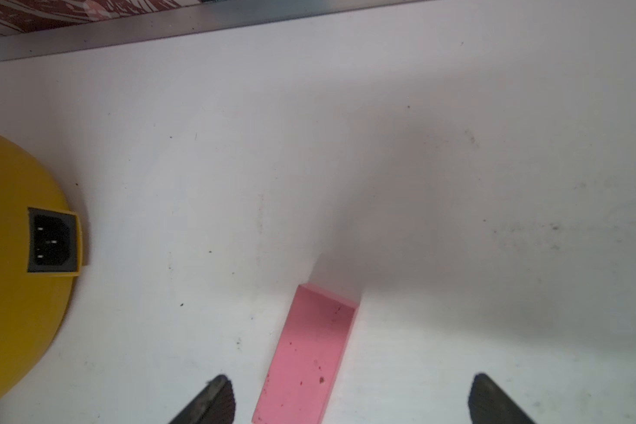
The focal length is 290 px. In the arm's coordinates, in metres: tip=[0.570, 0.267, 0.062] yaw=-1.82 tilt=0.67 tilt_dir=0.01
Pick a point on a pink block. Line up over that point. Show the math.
Pink block: pixel (303, 370)
Spot straight below the gripper: (371, 356)
Error right in the image ≈ -0.029 m
Error up in the image ≈ -0.004 m
Image right, in the arm's axes = (cos(yaw), sin(yaw)) = (cos(-1.82), sin(-1.82)) = (-0.247, -0.969)
Image up, in the arm's axes = (-sin(yaw), cos(yaw)) = (0.969, -0.247)
Move = error right × image right + error up × image up = -0.029 × (-0.247, -0.969) + (-0.004) × (0.969, -0.247) = (0.003, 0.029) m
New position = tip + move = (0.570, 0.267) + (0.003, 0.029) = (0.573, 0.296) m
Distance to move = √(0.003² + 0.029²) = 0.029 m
Lined up before moving (within 0.02 m)? 0.029 ≥ 0.02, so no
